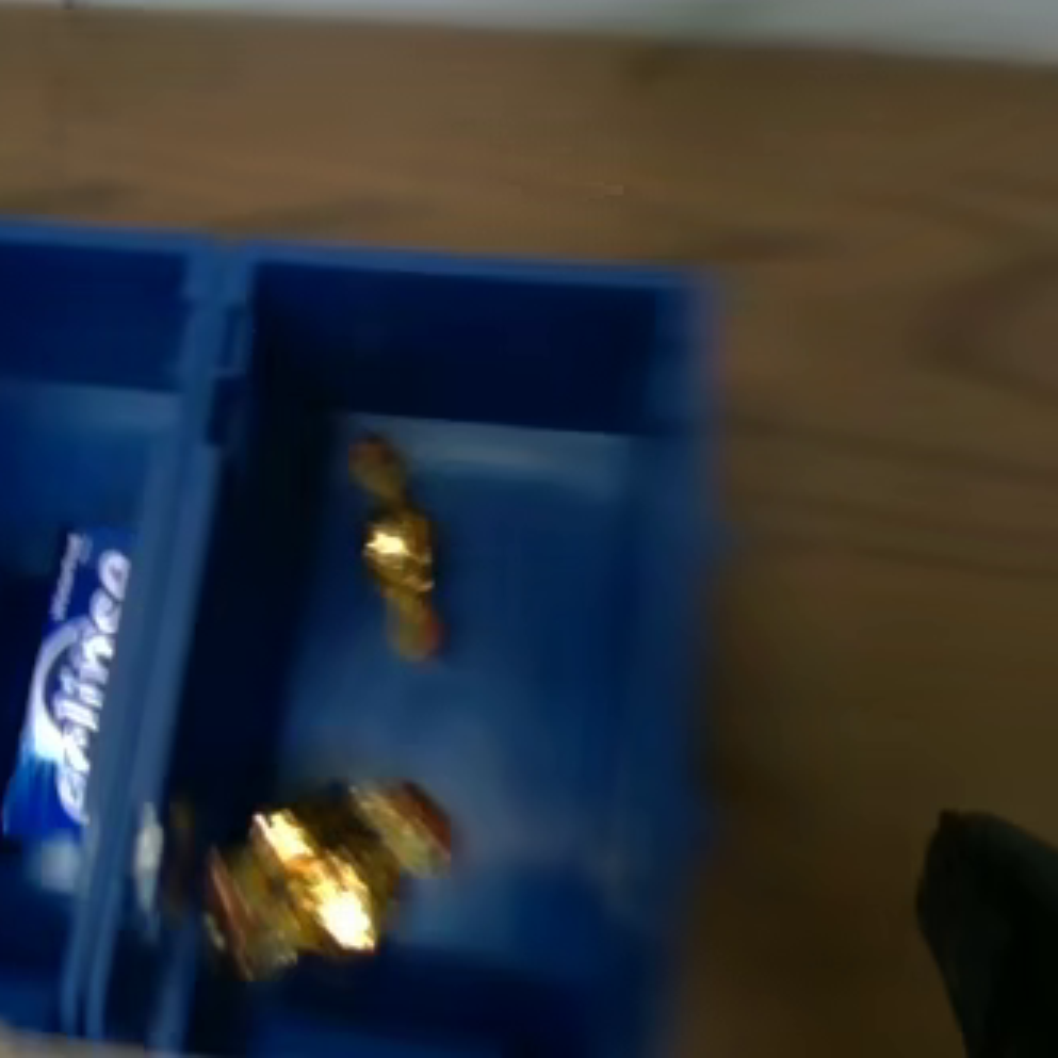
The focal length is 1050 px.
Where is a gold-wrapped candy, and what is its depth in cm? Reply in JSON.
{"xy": [305, 883], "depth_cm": 24.3}
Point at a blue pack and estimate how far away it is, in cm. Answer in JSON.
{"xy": [84, 615], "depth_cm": 24.7}
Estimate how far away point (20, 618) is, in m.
0.268
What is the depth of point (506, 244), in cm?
30.9
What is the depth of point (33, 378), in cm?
29.8
